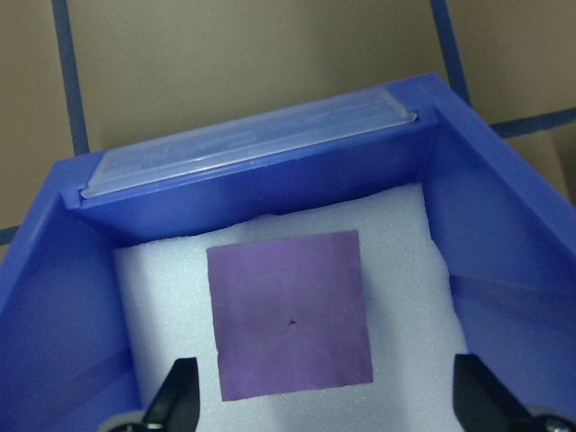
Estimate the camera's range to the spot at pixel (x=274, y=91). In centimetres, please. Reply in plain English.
Along the camera's viewing axis, the spot at pixel (x=274, y=91) is 26.4 centimetres out.
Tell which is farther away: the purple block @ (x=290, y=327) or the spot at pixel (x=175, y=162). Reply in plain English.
Comparing the purple block @ (x=290, y=327) with the spot at pixel (x=175, y=162), the object at greater depth is the spot at pixel (x=175, y=162).
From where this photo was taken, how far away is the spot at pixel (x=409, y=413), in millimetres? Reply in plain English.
From the lens, the spot at pixel (x=409, y=413) is about 210 millimetres away.
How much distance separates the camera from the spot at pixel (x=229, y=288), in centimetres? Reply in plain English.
The camera is separated from the spot at pixel (x=229, y=288) by 15.9 centimetres.
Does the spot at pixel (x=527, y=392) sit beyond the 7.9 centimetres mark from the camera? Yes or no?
yes
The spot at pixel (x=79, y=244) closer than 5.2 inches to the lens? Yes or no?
no
